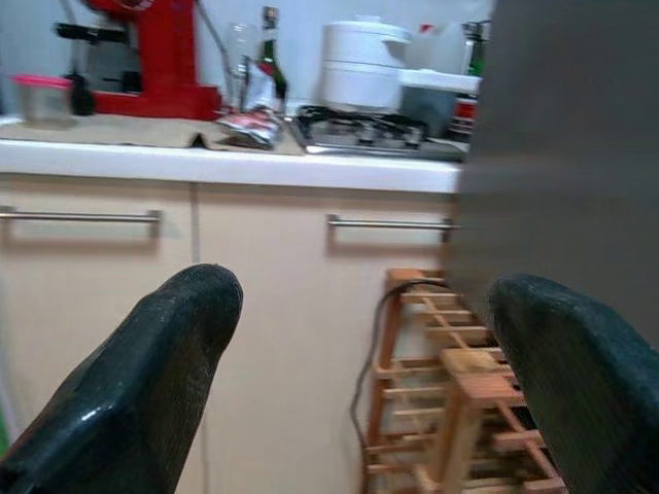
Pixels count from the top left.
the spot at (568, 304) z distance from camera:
0.077 metres
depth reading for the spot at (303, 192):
0.597 metres
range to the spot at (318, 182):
0.588 metres
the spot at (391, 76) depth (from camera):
0.844 metres
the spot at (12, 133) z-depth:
0.532 metres
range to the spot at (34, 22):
0.853 metres
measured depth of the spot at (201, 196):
0.571 metres
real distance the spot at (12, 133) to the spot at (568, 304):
0.660 metres
